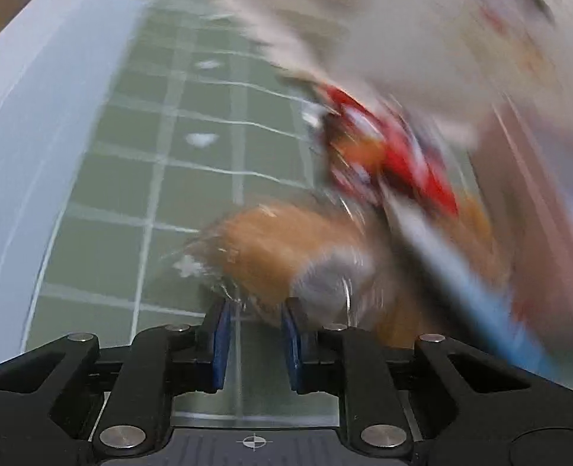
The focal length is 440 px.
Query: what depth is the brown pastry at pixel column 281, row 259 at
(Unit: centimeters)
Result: The camera is 16.9 cm from the brown pastry at pixel column 281, row 259.
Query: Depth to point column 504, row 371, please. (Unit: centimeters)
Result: About 7.9 cm.
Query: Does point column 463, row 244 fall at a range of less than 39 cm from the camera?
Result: yes
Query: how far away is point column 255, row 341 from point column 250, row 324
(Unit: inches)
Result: roughly 0.4 in
